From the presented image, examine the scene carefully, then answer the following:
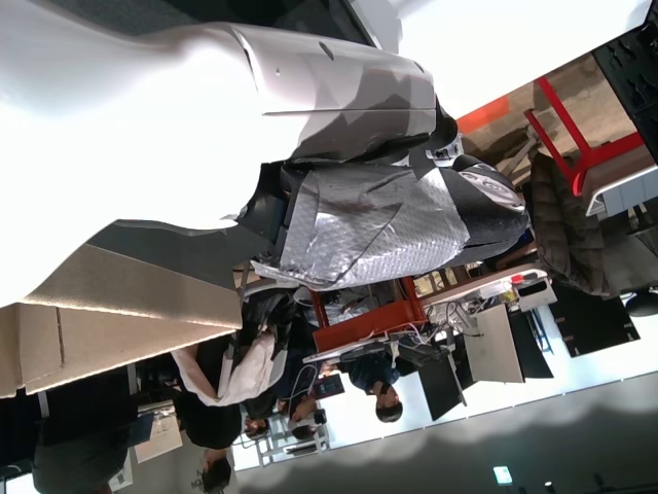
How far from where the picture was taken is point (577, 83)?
1.68 meters

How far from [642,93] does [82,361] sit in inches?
16.36

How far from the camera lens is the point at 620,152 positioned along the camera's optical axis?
4.225 feet

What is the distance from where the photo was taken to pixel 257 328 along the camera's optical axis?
77.82 inches

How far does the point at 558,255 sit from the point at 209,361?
1584mm

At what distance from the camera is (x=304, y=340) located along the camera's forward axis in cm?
209.4

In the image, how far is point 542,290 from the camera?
215.7 centimetres

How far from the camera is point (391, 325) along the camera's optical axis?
148.1 cm

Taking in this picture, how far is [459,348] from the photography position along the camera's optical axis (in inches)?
81.35

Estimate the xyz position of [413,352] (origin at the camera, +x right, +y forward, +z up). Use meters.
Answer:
(0.350, 1.738, -0.457)

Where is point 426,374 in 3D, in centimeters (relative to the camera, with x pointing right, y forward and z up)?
(42.2, 181.7, -57.5)

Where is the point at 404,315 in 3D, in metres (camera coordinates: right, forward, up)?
(0.265, 1.482, -0.256)

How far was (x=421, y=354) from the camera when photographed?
175.8 centimetres

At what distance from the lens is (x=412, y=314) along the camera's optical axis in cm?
147.7
